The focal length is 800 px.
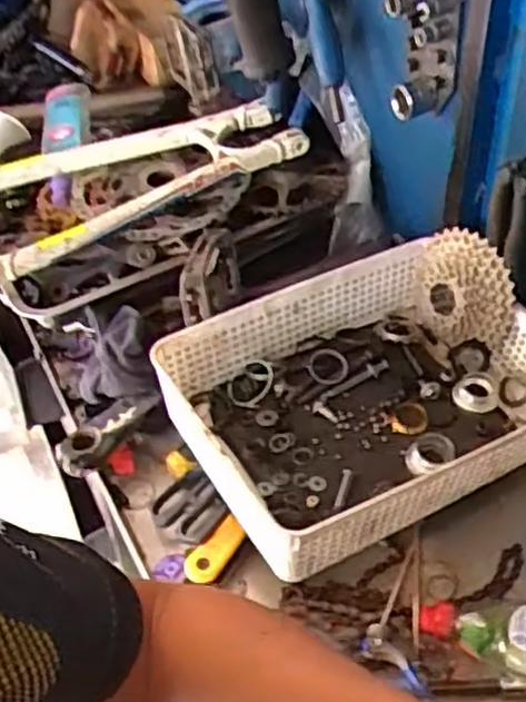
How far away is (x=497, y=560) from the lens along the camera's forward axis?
2.282 ft

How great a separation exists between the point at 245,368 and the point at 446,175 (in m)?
0.312

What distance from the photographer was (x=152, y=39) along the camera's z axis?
1144 millimetres

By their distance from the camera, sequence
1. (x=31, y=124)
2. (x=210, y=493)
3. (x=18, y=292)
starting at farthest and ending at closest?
(x=31, y=124)
(x=18, y=292)
(x=210, y=493)

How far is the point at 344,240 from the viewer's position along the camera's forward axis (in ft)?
3.064

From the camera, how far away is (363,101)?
0.911m

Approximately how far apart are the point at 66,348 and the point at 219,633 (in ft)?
1.913

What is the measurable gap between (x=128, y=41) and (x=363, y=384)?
0.706 meters

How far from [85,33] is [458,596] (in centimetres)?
98.8

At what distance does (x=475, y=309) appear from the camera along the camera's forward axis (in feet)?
2.489

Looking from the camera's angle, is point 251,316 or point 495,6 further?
point 251,316

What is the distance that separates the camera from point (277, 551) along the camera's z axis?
0.614 meters

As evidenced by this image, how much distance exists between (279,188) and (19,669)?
67.0 centimetres

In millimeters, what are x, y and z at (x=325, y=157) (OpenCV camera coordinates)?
(71, -220, 927)

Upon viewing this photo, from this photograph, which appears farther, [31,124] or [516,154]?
[31,124]

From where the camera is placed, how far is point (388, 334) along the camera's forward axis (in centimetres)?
81.1

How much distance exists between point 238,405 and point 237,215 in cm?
23.9

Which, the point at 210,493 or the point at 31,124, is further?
the point at 31,124

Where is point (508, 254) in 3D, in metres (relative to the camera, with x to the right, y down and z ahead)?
(0.223, -0.087, 0.724)

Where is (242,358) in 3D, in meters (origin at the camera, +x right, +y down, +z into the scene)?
(-0.019, 0.008, 0.787)

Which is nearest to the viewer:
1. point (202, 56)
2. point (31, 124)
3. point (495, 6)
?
point (495, 6)

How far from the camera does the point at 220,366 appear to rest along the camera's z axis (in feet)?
2.549

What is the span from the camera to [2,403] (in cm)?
209.5
